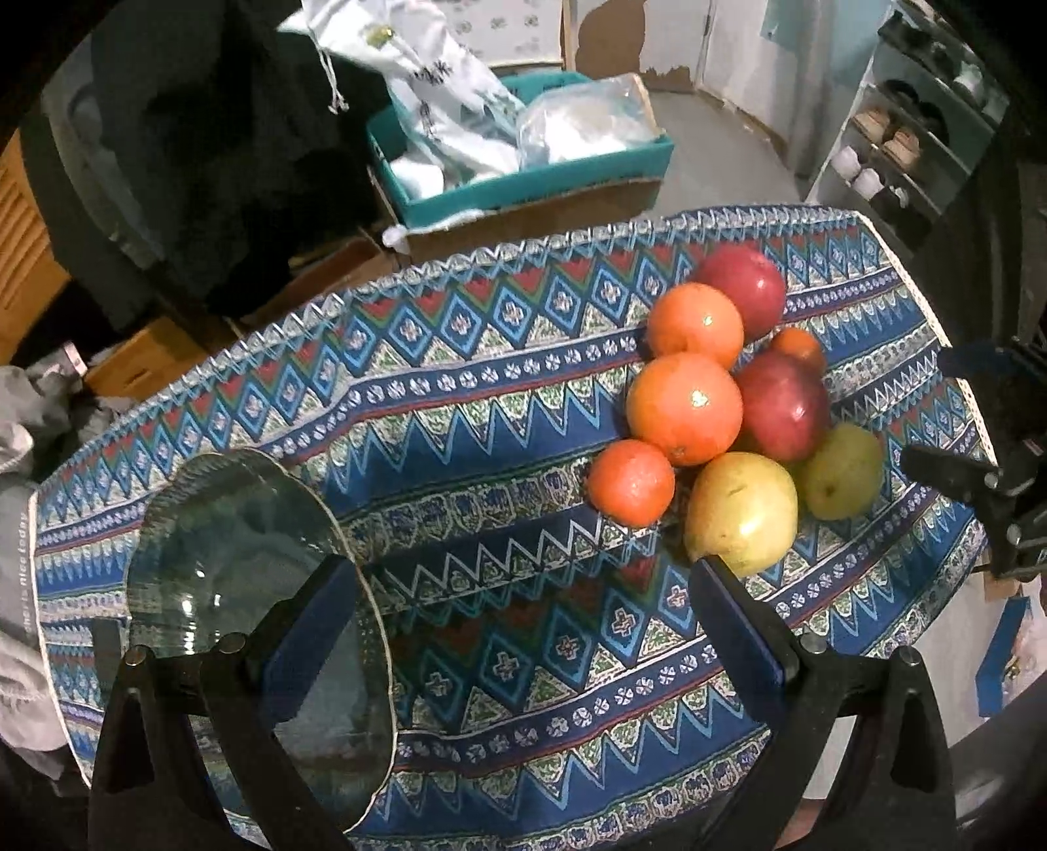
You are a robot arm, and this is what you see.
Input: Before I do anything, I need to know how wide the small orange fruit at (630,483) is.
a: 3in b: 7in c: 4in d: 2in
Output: d
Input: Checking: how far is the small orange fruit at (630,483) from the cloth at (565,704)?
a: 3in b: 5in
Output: b
